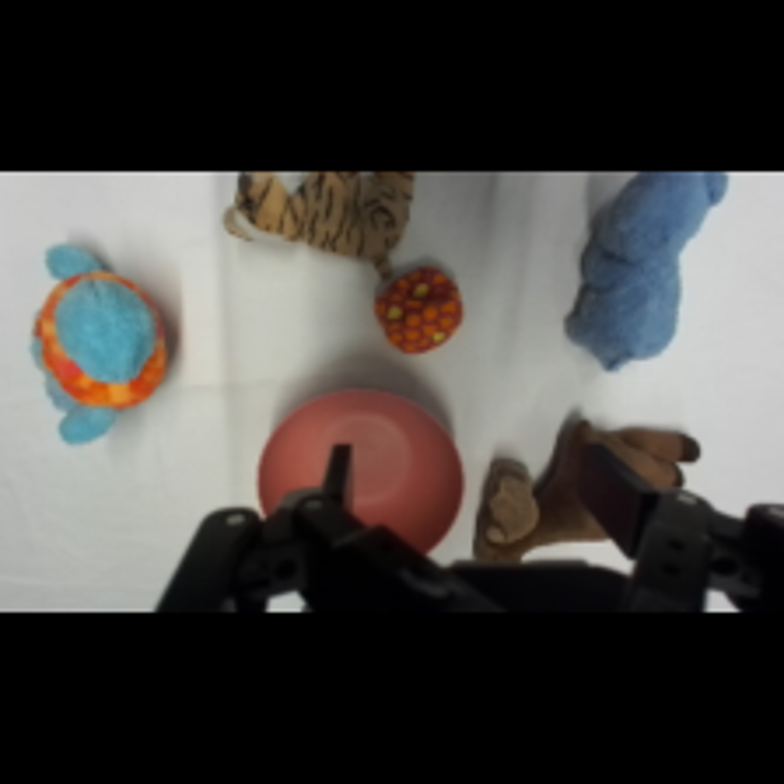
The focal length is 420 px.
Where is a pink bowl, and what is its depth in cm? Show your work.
Pixel: (407, 467)
Edges: (271, 439), (461, 486)
Span in pixels = sqrt((461 - 271)^2 + (486 - 439)^2) = 196 px
True span ≈ 17.4 cm
Depth = focal length * true span / span in pixels = 420 * 17.4 / 196 = 37.3 cm
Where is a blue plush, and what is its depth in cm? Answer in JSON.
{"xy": [628, 309], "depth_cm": 33.2}
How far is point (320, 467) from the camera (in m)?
0.408
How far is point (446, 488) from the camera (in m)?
0.393
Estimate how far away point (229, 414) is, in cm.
40.3
